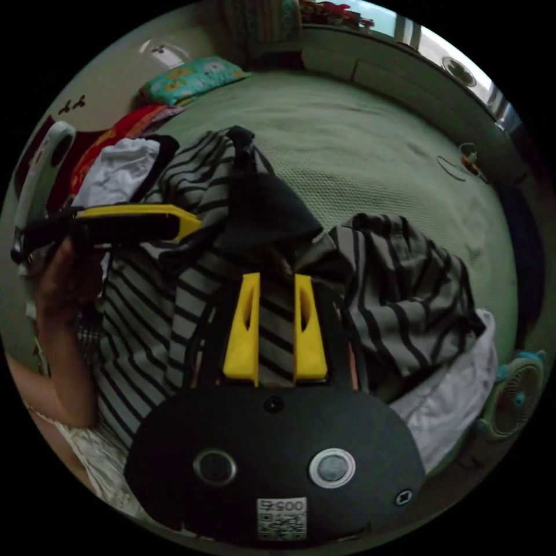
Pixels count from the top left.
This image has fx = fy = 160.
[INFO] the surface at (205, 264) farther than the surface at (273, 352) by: 1.3 in.
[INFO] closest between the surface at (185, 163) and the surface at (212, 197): The surface at (212, 197).
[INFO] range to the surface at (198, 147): 10.4 in.
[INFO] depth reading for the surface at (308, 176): 10.2 in.
